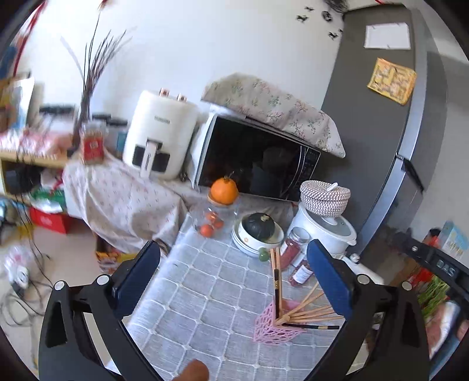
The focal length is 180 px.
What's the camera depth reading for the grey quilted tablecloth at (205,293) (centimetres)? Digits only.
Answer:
38.1
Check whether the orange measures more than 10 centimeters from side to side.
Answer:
No
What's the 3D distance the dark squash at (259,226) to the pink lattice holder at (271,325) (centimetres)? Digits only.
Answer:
32.5
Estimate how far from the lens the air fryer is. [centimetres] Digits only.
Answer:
53.7
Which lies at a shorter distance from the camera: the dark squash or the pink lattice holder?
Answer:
pink lattice holder
